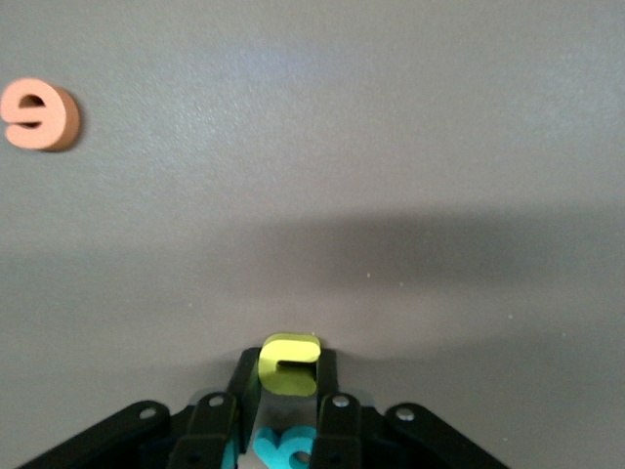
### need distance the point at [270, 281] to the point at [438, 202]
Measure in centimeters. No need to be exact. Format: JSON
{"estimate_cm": 7}

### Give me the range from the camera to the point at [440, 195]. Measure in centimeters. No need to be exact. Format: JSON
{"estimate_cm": 15}

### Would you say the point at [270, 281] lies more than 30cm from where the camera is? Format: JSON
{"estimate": false}

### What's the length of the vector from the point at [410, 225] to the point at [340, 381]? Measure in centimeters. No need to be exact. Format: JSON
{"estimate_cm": 7}

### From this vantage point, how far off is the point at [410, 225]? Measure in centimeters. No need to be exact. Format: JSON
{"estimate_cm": 15}

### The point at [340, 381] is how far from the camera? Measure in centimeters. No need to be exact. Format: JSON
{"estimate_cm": 16}

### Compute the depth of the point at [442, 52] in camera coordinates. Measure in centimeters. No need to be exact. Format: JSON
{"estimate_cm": 14}

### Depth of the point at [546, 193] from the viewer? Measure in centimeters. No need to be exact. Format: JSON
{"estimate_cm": 14}

